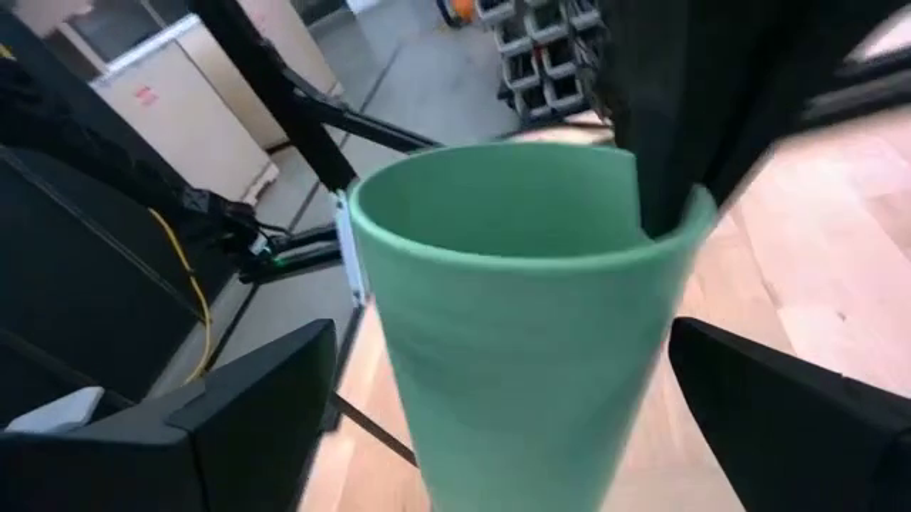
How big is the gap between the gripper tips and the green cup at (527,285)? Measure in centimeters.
Approx. 3.4 centimeters
